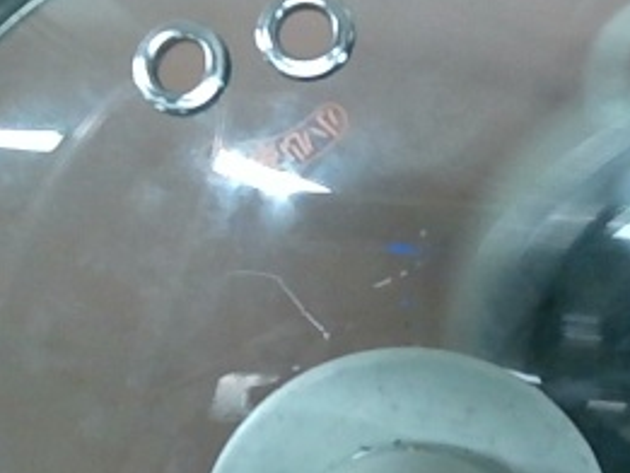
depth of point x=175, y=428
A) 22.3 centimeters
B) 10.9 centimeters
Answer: A
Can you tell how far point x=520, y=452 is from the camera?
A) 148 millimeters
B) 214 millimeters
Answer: A
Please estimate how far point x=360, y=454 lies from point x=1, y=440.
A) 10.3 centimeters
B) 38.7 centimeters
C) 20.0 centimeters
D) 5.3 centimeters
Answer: A
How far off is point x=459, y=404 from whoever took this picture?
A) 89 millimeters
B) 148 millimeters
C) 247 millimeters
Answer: B
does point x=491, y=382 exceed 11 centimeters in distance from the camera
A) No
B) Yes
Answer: B
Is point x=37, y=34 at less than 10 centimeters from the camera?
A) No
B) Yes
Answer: A
